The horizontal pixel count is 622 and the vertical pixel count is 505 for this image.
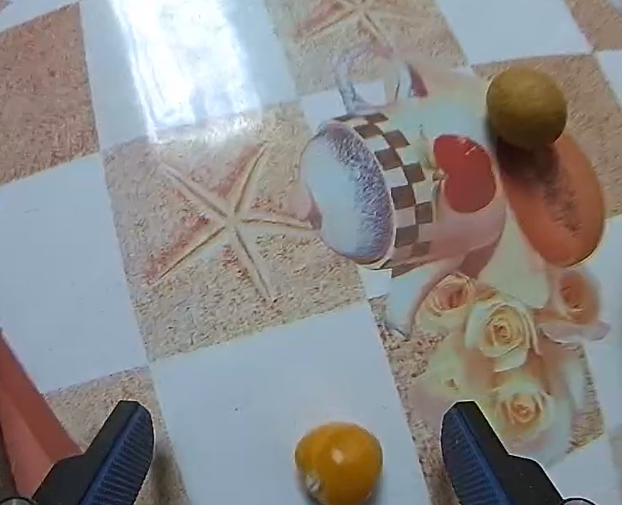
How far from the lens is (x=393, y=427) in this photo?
134 mm

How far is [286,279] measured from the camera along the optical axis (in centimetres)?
14.1

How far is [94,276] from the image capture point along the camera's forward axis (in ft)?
0.444

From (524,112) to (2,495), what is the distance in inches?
7.23

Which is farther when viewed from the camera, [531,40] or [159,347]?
[531,40]

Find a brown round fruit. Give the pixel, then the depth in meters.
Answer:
[525,107], 0.141 meters

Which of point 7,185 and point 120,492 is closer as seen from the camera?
point 120,492

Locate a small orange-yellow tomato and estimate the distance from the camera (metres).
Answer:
(338, 464), 0.117 metres

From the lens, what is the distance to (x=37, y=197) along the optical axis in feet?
0.456

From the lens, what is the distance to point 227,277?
5.47 inches

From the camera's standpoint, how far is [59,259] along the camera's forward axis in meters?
0.135

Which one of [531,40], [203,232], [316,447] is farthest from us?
[531,40]

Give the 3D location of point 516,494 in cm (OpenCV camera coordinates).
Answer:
(3.6, 4.2, 7.8)

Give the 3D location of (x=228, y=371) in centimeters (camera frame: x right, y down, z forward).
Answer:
(-2.2, 3.2, 13.3)

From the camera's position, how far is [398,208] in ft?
0.490

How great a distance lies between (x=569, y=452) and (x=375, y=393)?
0.066 m

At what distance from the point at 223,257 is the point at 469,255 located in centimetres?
7.2

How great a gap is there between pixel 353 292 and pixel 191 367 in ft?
0.161

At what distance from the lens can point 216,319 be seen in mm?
136
